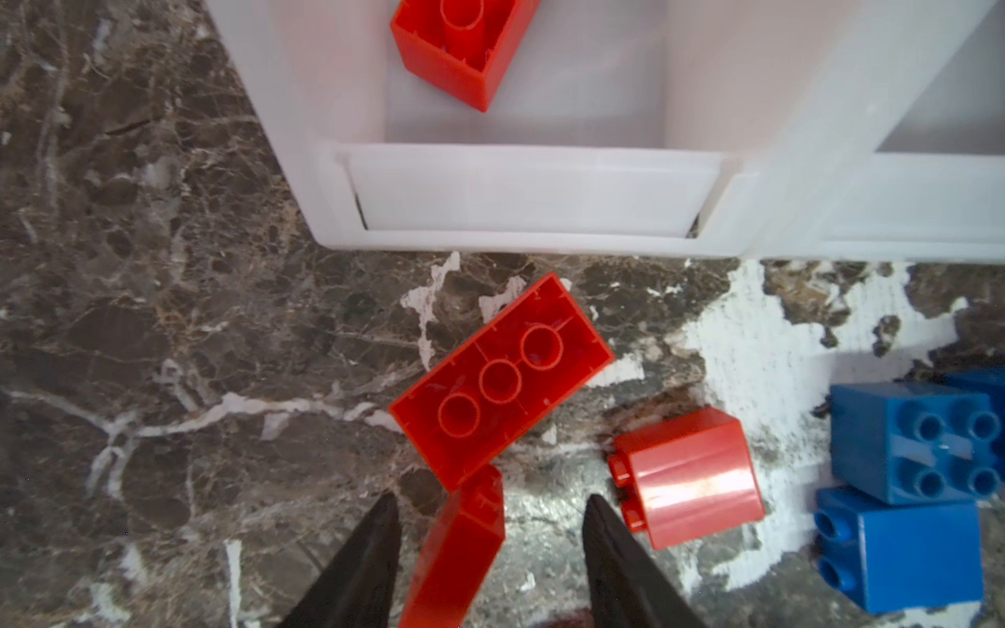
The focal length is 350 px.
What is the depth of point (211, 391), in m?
0.132
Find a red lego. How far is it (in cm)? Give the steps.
Location: (535, 354)
Edges: (419, 450), (583, 314)
Size in pixels = sqrt((583 - 419)^2 + (450 - 314)^2) = 213 px
True size: about 6.3 cm
Depth = focal length * true size / size in pixels = 350 * 6.3 / 213 = 10.4 cm
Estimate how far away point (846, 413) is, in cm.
12.3
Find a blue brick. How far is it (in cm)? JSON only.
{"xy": [902, 554], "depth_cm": 11.4}
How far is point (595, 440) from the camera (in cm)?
13.1
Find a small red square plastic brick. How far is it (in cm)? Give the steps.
Location: (682, 465)
Edges: (630, 494), (750, 458)
Size in pixels = sqrt((750 - 630)^2 + (494 - 458)^2) = 125 px
True size: about 4.0 cm
Depth = focal length * true size / size in pixels = 350 * 4.0 / 125 = 11.2 cm
